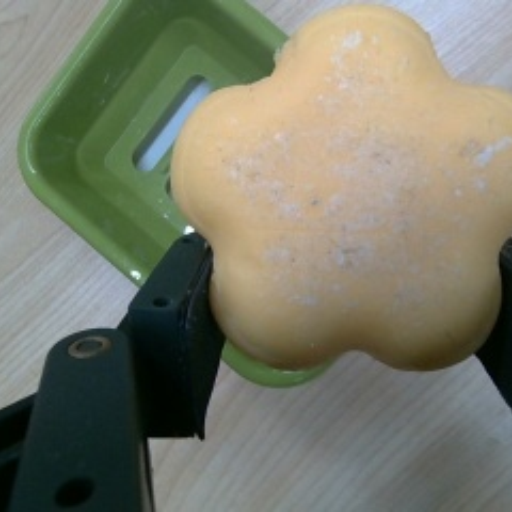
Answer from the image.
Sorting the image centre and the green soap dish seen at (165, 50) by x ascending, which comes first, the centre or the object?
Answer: The object
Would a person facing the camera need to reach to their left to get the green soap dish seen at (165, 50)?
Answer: No
